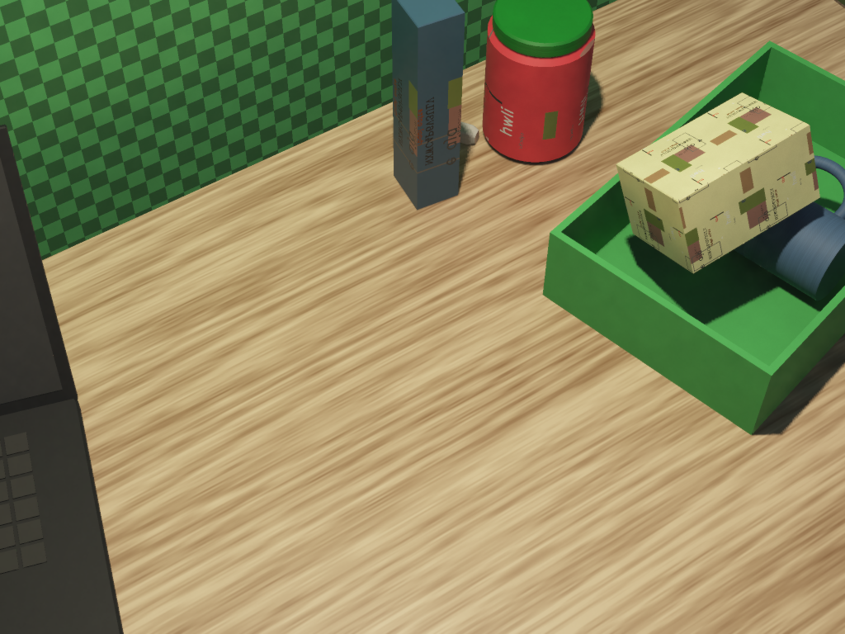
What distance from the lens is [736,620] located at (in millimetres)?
957

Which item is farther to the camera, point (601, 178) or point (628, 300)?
point (601, 178)

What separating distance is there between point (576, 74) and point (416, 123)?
144 mm

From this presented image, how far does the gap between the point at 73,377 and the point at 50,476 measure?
82 mm

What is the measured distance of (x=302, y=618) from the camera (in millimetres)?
956

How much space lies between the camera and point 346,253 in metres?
1.16

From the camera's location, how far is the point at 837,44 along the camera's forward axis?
132.5 centimetres

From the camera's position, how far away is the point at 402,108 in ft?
3.71

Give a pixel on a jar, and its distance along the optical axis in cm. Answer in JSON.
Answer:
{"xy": [537, 77], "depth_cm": 114.3}

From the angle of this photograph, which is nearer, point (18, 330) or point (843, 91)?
point (18, 330)

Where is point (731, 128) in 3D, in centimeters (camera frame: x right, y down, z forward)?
(23.2, -14.2, 106.1)

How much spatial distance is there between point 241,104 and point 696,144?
46.0 cm

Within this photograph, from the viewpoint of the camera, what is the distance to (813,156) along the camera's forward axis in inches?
41.42

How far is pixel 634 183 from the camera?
105.8 cm

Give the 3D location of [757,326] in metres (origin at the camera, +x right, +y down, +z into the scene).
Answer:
(0.264, 0.007, 1.112)

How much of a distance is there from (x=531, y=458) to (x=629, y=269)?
0.20 metres

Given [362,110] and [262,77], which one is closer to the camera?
[262,77]

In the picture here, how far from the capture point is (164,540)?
99.3 cm
